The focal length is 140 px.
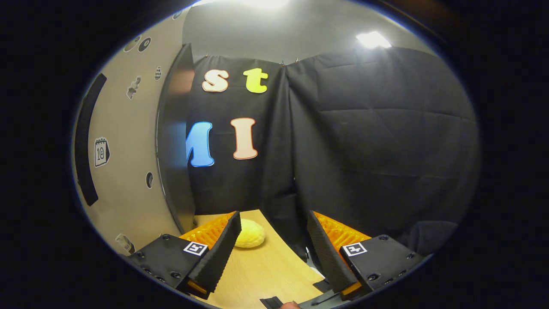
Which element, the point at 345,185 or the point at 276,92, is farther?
the point at 276,92

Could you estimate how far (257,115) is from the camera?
3.197ft

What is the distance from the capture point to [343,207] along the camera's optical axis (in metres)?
0.73

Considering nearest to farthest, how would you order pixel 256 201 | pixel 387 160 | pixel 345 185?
pixel 387 160
pixel 345 185
pixel 256 201

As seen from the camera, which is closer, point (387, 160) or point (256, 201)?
point (387, 160)

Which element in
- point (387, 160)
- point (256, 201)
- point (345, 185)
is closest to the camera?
point (387, 160)

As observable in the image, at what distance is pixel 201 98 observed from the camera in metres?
0.75

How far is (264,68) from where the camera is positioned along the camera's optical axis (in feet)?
3.36

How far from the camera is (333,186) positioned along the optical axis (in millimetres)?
787

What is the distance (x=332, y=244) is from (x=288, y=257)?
0.50 metres

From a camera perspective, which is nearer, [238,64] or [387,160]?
[387,160]

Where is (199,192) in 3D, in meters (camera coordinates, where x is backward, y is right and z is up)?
(-0.761, -0.491, -0.250)

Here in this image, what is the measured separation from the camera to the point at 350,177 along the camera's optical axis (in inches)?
27.99

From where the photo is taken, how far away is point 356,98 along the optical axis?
25.46 inches

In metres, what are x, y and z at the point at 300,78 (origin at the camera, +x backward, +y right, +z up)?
(-0.943, 0.206, 0.743)

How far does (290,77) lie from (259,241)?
1333mm

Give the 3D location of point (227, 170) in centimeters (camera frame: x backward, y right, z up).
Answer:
(-86.6, -31.4, -9.3)

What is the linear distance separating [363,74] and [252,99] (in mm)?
838

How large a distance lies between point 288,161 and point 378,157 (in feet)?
2.01

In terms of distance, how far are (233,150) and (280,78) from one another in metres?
0.86

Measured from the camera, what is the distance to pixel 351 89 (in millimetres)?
658

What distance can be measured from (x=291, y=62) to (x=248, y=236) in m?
1.72

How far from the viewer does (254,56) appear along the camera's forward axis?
977mm
